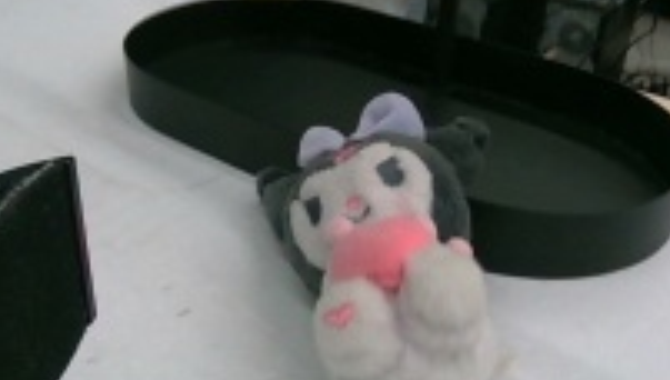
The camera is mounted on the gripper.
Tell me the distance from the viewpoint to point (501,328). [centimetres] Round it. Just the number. 25
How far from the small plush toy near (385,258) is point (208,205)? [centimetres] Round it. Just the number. 13
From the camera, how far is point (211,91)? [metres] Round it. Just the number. 0.39
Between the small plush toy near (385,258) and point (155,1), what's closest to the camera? small plush toy near (385,258)
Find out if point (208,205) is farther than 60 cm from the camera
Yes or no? no
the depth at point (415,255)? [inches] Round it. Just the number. 7
